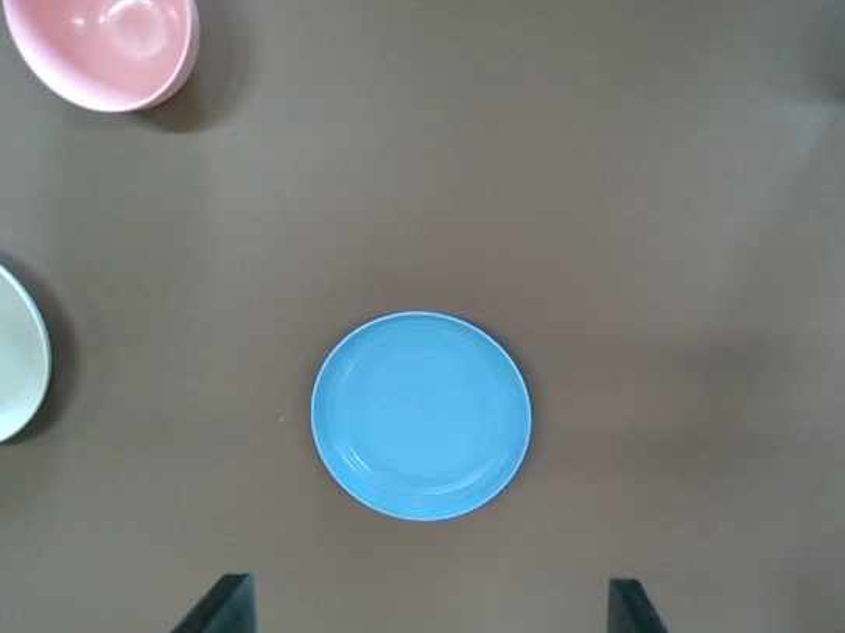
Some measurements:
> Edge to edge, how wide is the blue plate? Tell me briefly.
Something like 202 millimeters.
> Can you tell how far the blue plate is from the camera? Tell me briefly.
About 561 millimeters from the camera.
